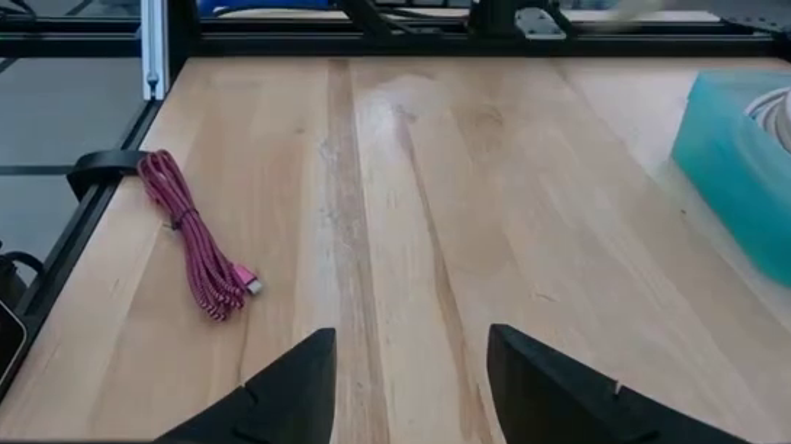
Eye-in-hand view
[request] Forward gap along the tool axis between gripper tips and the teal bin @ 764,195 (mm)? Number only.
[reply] 203
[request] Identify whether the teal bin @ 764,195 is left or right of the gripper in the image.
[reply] right
